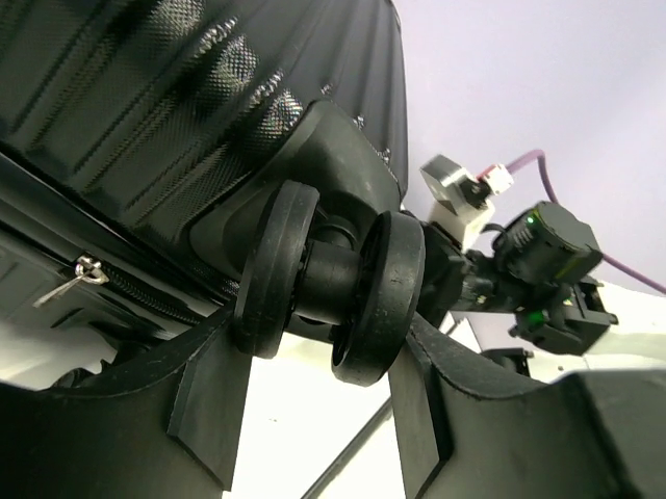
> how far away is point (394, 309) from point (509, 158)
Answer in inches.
~30.1 in
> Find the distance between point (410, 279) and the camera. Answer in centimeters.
~10.9 cm
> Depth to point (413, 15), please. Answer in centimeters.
~82.8 cm
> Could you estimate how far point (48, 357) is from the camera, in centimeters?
~24.0 cm
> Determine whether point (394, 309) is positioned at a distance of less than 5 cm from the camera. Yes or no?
no
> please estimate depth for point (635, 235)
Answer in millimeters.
~691 mm
